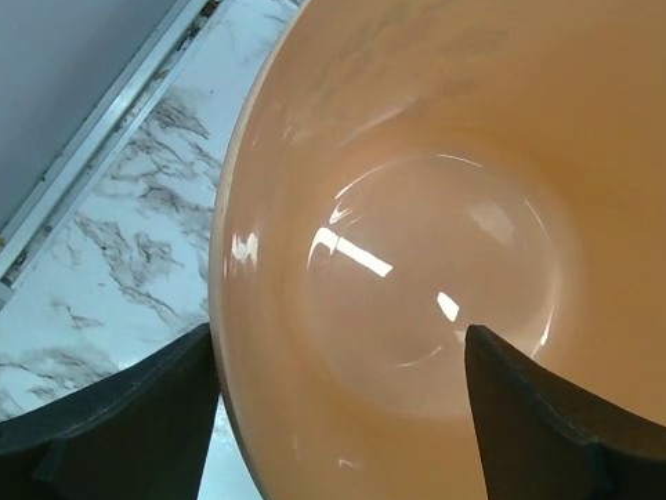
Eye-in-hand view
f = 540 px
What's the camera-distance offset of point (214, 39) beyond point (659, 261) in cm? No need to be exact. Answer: 17 cm.
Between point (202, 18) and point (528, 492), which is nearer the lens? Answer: Point (528, 492).
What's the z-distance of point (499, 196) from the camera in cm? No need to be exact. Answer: 24 cm.
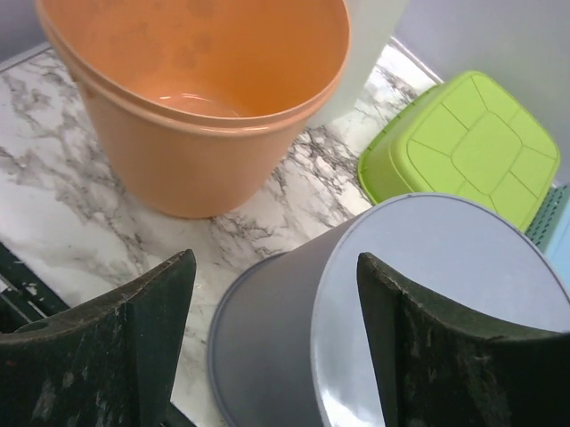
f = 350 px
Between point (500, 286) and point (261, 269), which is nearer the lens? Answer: Point (500, 286).
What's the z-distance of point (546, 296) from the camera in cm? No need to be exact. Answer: 23 cm.
